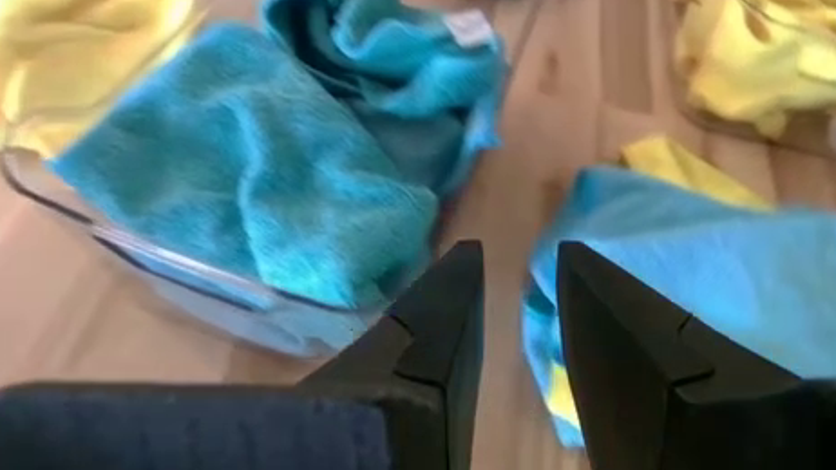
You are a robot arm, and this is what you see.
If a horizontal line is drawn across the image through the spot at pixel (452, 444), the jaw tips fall above it.
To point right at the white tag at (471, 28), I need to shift 1.2cm left and 2.2cm up.
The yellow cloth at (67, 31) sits 37.7cm from the gripper's fingertips.
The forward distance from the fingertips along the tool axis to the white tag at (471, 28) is 20.3cm.
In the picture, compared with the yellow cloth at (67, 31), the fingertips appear lower.
